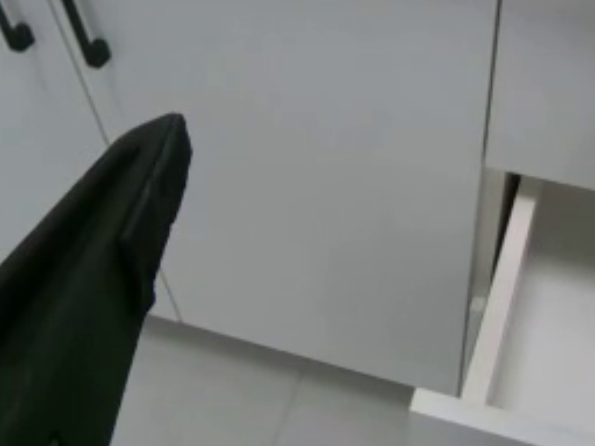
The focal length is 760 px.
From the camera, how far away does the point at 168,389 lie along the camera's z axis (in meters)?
1.10

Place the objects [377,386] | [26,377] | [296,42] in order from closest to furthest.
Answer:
[26,377] → [296,42] → [377,386]

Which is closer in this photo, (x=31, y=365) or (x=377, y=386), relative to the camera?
(x=31, y=365)

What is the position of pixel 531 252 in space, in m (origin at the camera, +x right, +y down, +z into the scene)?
(0.243, 0.031, 0.765)

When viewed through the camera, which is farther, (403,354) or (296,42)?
(403,354)

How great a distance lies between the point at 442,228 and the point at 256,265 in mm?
241

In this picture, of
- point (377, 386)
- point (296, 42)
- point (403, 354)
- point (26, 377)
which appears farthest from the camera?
point (377, 386)

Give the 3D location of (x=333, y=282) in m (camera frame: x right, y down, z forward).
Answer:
(0.042, 0.064, 0.829)

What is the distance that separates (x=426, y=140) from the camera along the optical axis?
627 mm

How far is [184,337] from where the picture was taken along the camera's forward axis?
1137 millimetres

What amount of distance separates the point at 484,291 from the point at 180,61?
1.185 ft

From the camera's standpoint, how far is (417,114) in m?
0.61

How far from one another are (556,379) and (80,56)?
524mm

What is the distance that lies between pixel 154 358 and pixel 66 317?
1067mm

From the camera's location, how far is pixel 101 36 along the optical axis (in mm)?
685

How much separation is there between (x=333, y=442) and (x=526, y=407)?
400 mm

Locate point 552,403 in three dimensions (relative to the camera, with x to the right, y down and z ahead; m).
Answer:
(0.232, 0.165, 0.672)

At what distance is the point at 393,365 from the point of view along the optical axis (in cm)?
90.9

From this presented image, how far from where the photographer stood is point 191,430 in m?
1.06

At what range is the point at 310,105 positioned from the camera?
648 millimetres

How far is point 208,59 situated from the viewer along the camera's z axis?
2.151 ft

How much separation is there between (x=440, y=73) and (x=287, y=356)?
0.62 metres
